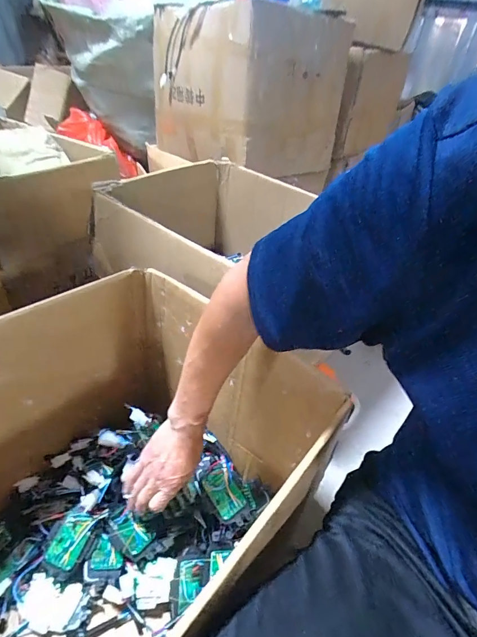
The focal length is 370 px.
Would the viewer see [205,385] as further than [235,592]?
Yes

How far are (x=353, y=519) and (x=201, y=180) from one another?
1.025 metres

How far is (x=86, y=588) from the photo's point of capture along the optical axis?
0.601m

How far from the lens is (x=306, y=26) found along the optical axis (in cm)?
102.9

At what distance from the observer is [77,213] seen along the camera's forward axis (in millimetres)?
1106

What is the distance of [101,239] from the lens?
0.910 meters

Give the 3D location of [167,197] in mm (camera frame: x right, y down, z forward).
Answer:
(-216, -367, 1128)

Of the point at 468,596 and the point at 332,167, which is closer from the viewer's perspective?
the point at 468,596

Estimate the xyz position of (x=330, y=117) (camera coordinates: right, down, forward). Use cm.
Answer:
(32.4, -70.5, 129.9)

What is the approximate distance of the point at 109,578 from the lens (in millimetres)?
609

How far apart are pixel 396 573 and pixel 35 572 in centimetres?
58.0

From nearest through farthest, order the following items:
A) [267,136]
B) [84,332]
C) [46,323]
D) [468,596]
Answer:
[468,596] → [46,323] → [84,332] → [267,136]

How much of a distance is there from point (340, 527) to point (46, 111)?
2.556 m

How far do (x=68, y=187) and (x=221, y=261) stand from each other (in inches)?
24.23

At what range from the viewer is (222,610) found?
0.312 m

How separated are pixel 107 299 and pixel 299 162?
97.0cm

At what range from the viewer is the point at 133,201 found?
3.443ft

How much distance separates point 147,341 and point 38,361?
196 mm

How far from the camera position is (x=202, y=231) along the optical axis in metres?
1.351

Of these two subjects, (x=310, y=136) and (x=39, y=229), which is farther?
(x=310, y=136)

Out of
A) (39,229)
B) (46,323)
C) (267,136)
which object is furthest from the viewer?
(267,136)

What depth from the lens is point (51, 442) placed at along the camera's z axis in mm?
700

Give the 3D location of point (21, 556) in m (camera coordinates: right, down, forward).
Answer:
(-0.362, 0.395, 0.626)
